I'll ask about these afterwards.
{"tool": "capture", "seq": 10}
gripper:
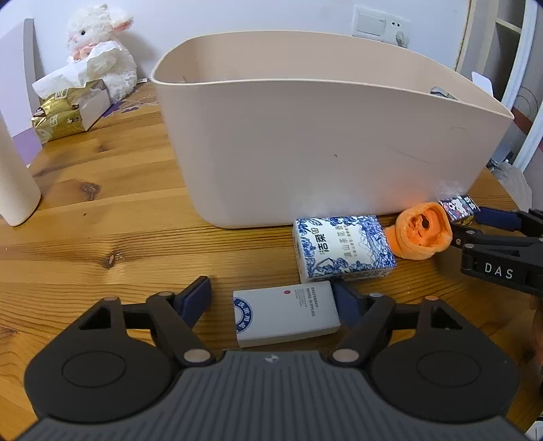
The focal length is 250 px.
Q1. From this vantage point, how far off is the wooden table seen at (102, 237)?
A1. Around 18.4 cm

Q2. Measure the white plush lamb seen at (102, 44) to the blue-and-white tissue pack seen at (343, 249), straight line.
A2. Around 51.7 cm

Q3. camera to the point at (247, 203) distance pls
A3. Around 16.2 cm

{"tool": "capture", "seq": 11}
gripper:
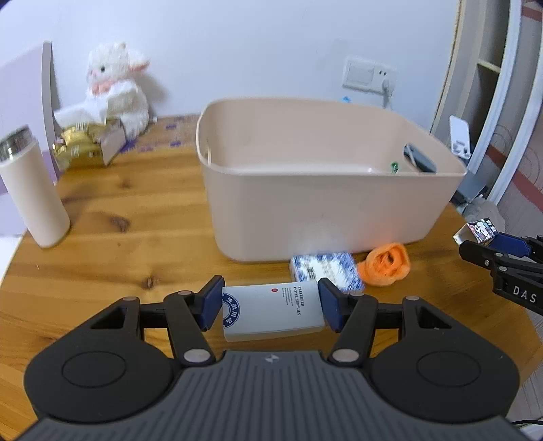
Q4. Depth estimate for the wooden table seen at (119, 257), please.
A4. Around 24.8 cm

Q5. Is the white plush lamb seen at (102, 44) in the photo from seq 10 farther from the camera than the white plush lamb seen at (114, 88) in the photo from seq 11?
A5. No

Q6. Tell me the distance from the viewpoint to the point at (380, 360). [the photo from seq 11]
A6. Around 5.5 cm

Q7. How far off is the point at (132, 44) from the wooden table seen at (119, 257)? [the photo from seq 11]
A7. Around 51.3 cm

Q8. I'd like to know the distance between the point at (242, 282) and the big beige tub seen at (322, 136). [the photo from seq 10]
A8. Around 10.5 cm

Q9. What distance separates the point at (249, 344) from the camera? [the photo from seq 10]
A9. Around 12.7 cm

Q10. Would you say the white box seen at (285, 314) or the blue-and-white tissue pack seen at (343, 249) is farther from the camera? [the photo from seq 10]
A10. The blue-and-white tissue pack

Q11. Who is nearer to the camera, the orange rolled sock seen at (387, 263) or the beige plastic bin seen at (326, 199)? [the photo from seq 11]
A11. The beige plastic bin

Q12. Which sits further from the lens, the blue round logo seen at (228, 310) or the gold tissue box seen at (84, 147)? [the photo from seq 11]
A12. The gold tissue box

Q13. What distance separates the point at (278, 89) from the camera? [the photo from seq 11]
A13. Around 59.0 cm

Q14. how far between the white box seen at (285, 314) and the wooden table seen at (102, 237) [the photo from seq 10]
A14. Around 16.8 cm

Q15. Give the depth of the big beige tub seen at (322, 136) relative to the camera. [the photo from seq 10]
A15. Around 12.3 cm

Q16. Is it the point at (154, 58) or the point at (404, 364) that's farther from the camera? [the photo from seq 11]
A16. The point at (154, 58)

